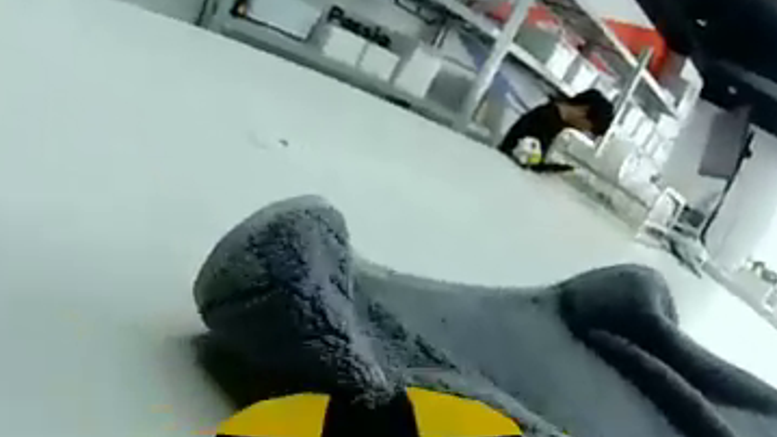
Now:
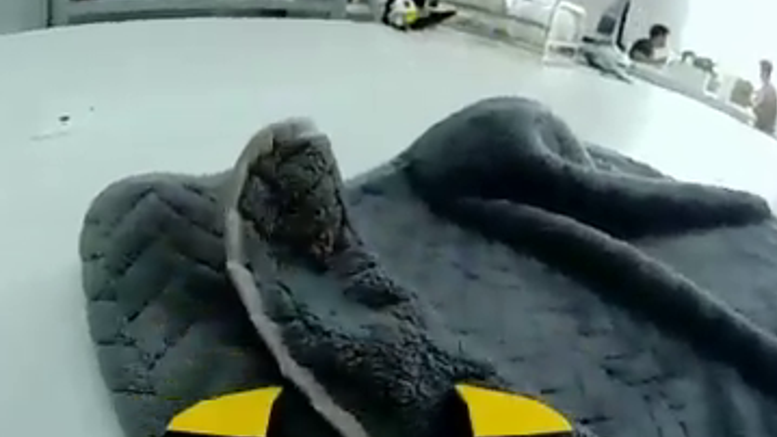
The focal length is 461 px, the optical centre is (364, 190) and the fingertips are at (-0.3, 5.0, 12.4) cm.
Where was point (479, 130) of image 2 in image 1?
[623, 284]
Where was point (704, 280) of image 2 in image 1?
out of view
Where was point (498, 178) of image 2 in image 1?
[625, 322]
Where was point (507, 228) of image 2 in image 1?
[619, 357]
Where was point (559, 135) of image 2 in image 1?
[670, 304]
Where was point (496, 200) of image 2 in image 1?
[619, 336]
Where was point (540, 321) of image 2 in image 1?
[634, 423]
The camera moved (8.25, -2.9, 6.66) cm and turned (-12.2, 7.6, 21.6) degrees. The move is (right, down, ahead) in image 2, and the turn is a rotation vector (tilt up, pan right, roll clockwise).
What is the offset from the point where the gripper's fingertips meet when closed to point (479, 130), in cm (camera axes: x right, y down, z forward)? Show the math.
Same point in image 1: (623, 284)
Lens distortion: too large to triangulate
Depth ≈ 23.8 cm
Right of the camera ≈ 6.1 cm
Down from the camera ≈ -3.2 cm
Offset = (right, down, depth) − fingertips = (6.1, -3.2, 23.8) − (-0.3, 5.0, 12.4) = (6.4, -8.2, 11.4) cm
Between the fingers? no
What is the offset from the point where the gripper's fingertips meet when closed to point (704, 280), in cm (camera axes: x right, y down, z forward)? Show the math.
Same point in image 1: out of view, so can't triangulate
Depth ≈ 22.0 cm
Right of the camera ≈ 20.7 cm
Down from the camera ≈ 5.5 cm
Offset = (right, down, depth) − fingertips = (20.7, 5.5, 22.0) − (-0.3, 5.0, 12.4) = (21.0, 0.5, 9.6) cm
Between the fingers? no
